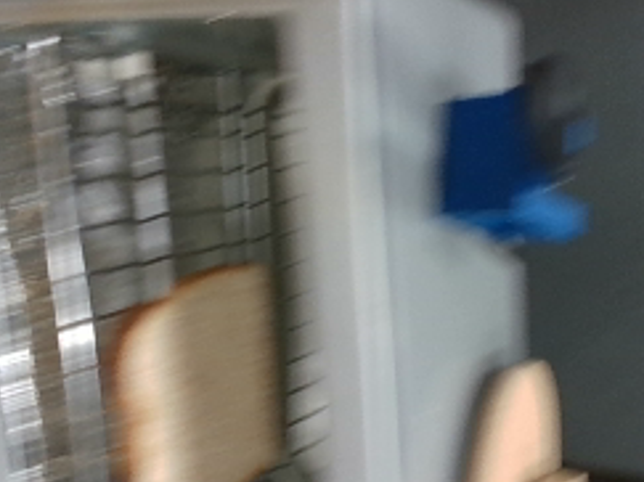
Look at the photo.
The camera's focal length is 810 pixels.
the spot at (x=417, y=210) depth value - 0.299 metres
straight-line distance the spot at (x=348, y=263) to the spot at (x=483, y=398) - 0.140 metres
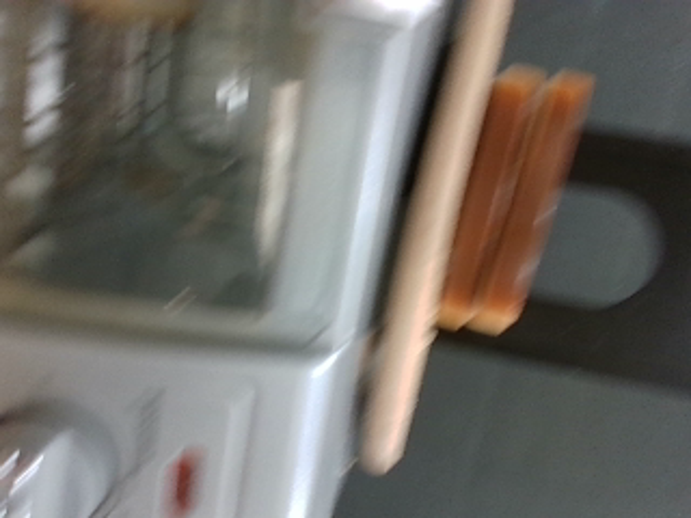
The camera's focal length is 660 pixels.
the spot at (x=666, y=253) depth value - 0.308 metres
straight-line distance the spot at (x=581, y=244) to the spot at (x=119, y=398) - 0.377 metres
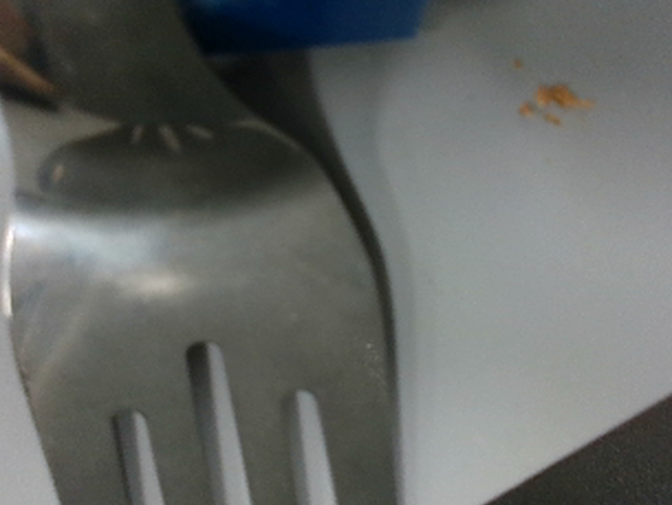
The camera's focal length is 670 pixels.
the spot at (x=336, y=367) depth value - 0.081 metres
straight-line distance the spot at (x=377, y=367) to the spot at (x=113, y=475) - 0.035 metres
